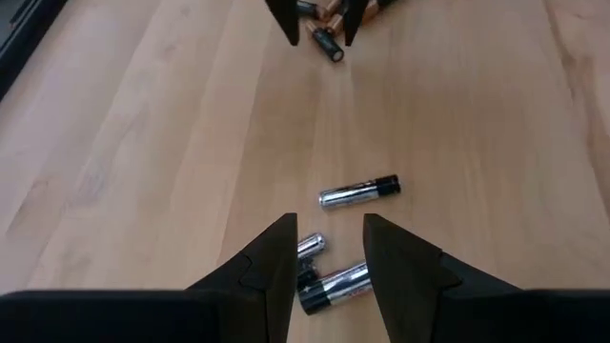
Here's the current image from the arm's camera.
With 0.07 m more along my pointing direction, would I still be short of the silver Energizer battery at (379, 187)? nope
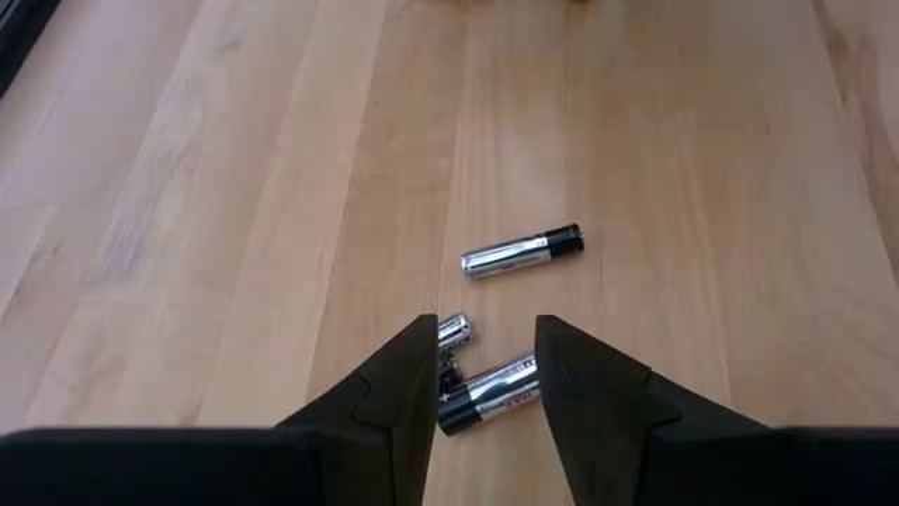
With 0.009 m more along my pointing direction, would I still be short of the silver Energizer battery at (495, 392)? yep
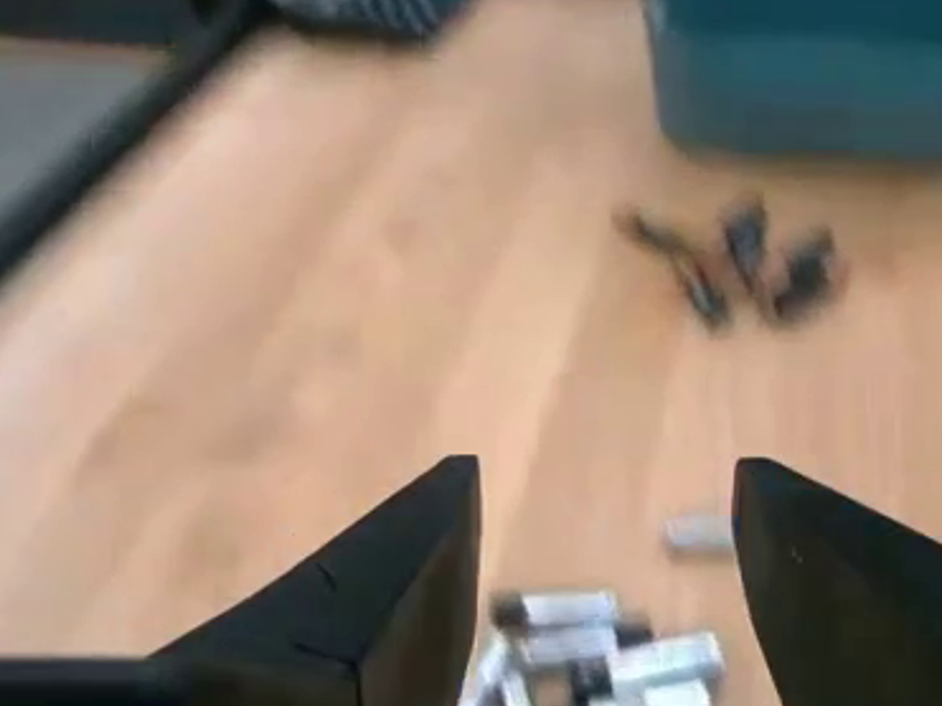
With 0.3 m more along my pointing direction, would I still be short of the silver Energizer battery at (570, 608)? nope
